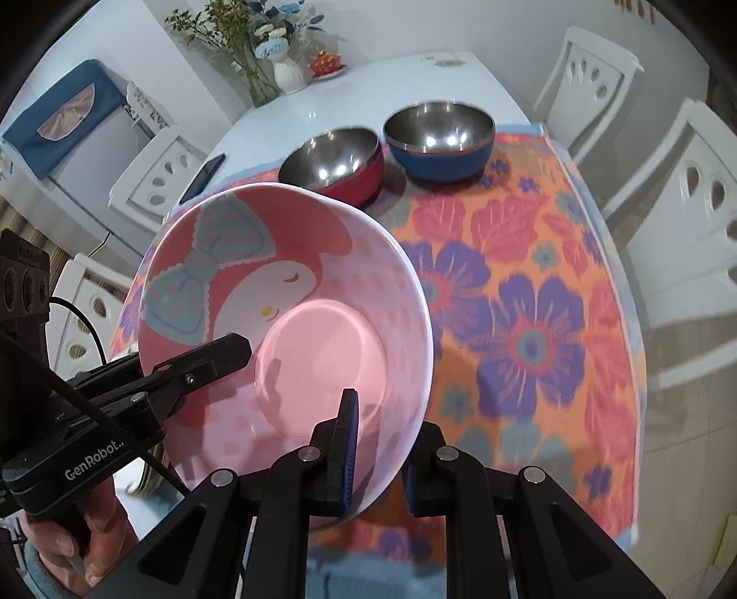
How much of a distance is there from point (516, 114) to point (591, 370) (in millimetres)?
426

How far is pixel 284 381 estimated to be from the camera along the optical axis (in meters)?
0.156

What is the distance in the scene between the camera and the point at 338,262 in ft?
0.426

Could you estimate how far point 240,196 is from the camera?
10.8cm

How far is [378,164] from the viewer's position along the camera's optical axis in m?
0.254

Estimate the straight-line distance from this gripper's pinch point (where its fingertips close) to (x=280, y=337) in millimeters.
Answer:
71

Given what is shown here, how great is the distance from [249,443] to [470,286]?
198 millimetres

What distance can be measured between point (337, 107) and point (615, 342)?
64.1 cm

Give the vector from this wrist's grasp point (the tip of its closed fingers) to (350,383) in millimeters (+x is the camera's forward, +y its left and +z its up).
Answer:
(16, 12, 8)

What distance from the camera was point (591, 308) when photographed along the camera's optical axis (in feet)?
0.588

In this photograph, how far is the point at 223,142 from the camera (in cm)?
63.0

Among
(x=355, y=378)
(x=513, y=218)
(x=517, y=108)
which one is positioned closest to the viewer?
(x=355, y=378)

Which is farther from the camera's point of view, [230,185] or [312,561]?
[230,185]

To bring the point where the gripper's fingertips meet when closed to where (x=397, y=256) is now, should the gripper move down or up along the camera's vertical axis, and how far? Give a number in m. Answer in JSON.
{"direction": "up", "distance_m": 0.059}

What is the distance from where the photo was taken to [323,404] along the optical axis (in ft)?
0.482

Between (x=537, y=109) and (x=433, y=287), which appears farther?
(x=537, y=109)

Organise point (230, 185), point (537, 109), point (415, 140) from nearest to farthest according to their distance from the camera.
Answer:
point (415, 140) → point (230, 185) → point (537, 109)

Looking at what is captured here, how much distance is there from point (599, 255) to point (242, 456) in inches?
12.49

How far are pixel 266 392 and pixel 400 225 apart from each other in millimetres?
203

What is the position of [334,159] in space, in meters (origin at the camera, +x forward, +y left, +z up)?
(0.296, 0.044, 0.202)

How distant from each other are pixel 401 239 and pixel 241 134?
0.687 m

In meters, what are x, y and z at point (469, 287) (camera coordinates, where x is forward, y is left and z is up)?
(0.222, -0.081, 0.033)

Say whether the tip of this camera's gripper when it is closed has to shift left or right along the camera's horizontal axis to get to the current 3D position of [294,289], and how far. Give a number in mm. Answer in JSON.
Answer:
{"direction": "left", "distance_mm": 44}

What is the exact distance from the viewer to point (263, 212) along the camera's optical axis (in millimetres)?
116

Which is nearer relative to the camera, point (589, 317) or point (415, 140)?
point (589, 317)

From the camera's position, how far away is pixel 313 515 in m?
0.063

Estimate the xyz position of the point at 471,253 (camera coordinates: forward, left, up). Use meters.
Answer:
(0.234, -0.089, 0.065)
